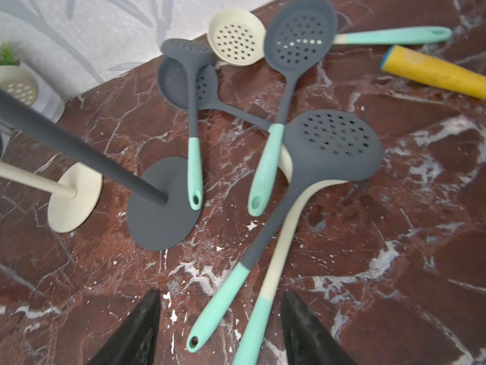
[request] wrist cam: the yellow scoop above or below the jaws' center line, how far
Use a full sentence.
[reply] The vertical component of the yellow scoop's offset from the gripper axis, in the wrist image, is 9.1 centimeters up.
[request] Q: lateral offset of the yellow scoop from the end effector's fingertips. Use a full sentence.
[reply] With respect to the gripper tips, the lateral displacement of the yellow scoop is 21.0 centimeters to the right.
[request] camera to the yellow scoop distance pls
Use a full sentence.
[reply] The z-distance from the camera to the yellow scoop is 23.6 centimeters.
